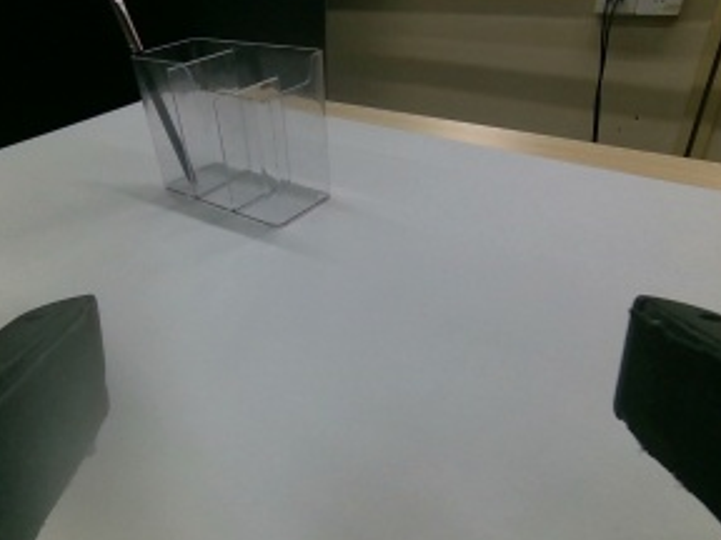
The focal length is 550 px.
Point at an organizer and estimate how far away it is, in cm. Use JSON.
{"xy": [239, 131], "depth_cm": 33.4}
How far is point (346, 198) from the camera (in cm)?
38.5
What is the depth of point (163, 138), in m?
0.39
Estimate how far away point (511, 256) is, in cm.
30.8
